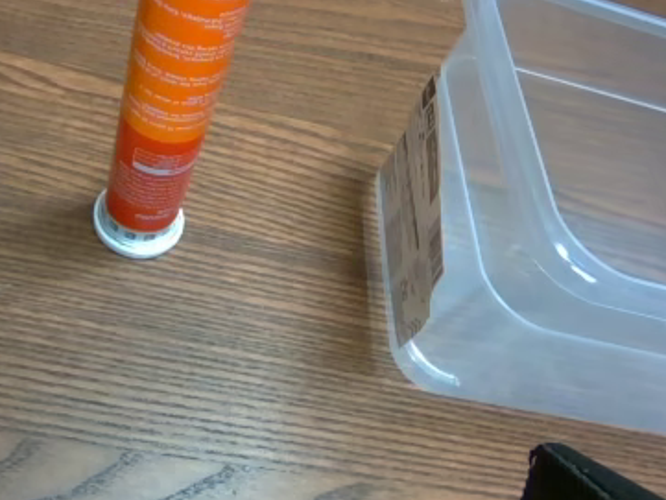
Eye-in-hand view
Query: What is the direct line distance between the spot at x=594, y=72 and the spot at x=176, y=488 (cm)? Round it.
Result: Approximately 22 cm.
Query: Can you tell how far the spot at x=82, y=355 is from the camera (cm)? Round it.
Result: 19 cm or so.
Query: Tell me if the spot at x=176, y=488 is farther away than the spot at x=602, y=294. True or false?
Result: True.
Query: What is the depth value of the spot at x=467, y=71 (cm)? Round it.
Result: Around 21 cm.
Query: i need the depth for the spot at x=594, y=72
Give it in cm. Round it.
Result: Maybe 26 cm.
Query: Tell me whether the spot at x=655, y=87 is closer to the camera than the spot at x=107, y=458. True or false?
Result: False.
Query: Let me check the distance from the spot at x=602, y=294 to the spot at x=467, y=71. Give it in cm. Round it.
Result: Estimated: 9 cm.
